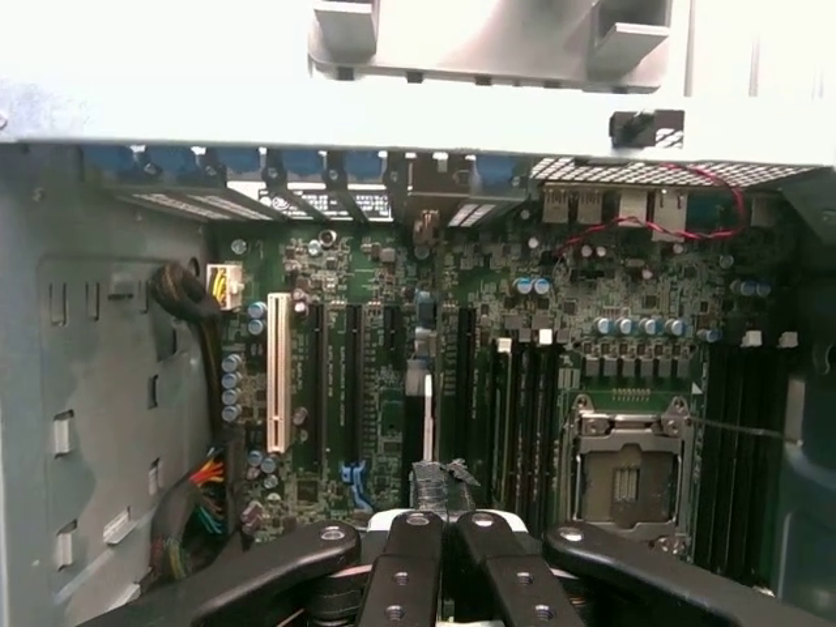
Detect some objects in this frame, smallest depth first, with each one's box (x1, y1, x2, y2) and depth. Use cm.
- black cable bundle: [150, 263, 223, 442], 22.0 cm
- black cable bundle: [150, 475, 201, 583], 22.2 cm
- green motherboard: [217, 206, 793, 555], 29.0 cm

